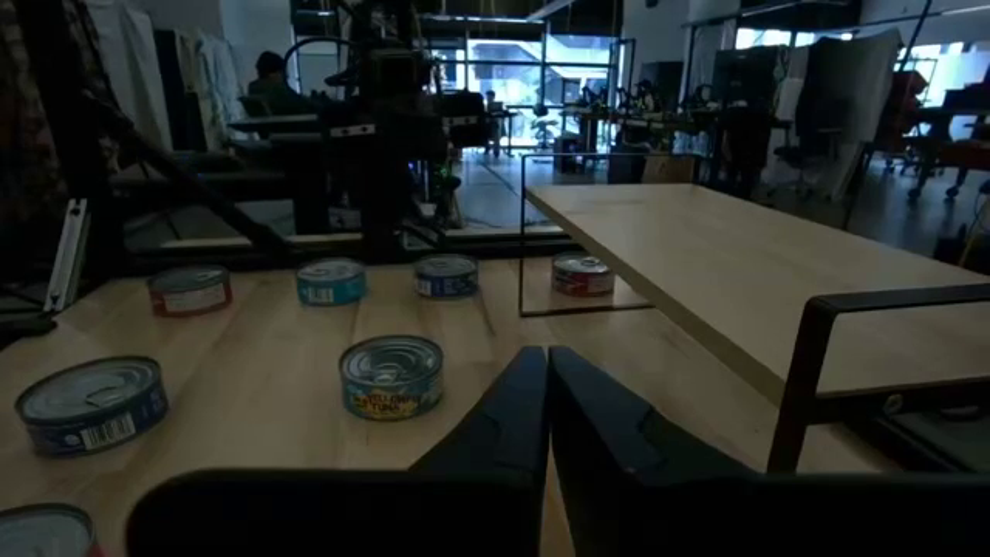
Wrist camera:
fingertip proximity winner the red can seen at [42, 528] vs the blue-labelled tin seen at [95, 404]: The red can.
